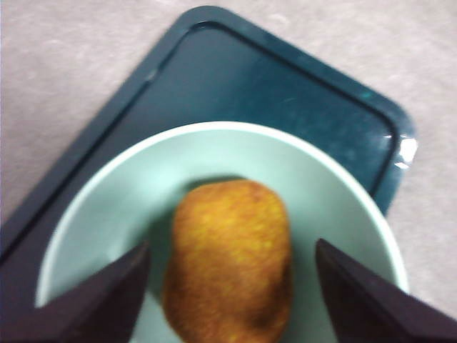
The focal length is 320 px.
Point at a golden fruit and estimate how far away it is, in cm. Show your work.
Pixel: (230, 271)
Edge pixels: (168, 261), (290, 261)
Size in pixels = 290 − 168 = 122 px
Physical size ≈ 4.9 cm
Distance = focal length × physical size ÷ size in pixels = 320 × 4.9 ÷ 122 = 12.9 cm
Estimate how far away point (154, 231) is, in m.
0.160
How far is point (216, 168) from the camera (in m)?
0.151
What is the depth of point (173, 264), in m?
0.130
